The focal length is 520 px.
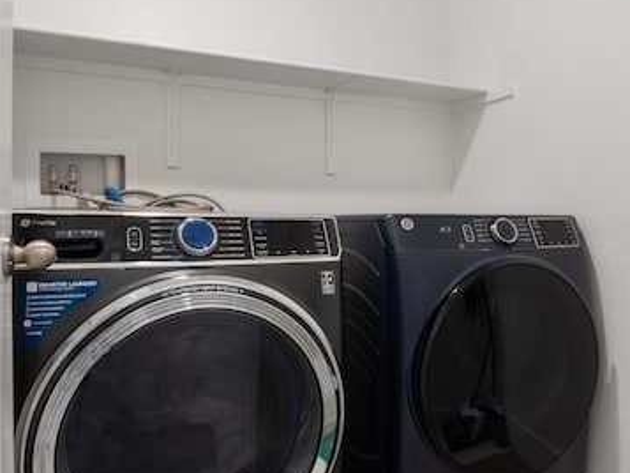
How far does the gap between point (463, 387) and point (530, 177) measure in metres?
0.86

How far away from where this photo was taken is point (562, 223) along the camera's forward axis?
5.18 ft

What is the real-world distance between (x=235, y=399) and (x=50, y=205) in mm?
1066

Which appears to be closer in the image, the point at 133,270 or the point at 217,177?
the point at 133,270

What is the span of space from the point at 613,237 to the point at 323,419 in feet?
3.35

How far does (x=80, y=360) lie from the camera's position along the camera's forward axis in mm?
1152

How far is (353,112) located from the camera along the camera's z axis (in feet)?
7.33

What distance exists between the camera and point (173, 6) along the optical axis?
1.98 meters

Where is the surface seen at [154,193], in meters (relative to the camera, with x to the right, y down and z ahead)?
(-0.57, -0.17, 2.01)

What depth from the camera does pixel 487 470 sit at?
1.44 m

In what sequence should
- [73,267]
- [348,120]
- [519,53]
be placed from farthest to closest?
1. [348,120]
2. [519,53]
3. [73,267]

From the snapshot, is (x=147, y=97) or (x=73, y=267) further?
(x=147, y=97)

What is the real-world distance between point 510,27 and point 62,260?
174 cm

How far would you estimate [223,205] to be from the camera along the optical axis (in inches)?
82.1

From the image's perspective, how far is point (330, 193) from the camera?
2.22 meters

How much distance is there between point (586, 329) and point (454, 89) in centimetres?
107

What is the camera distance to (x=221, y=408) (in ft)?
4.21

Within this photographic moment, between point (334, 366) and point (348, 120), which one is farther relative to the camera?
point (348, 120)

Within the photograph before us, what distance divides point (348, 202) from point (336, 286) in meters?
0.95

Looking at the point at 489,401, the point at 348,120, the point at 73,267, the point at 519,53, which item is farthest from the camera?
the point at 348,120

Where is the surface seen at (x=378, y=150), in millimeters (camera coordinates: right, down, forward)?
(289, -385, 2281)

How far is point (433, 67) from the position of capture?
2.34 m

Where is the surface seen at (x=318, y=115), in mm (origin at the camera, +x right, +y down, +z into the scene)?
(22, -516, 2189)
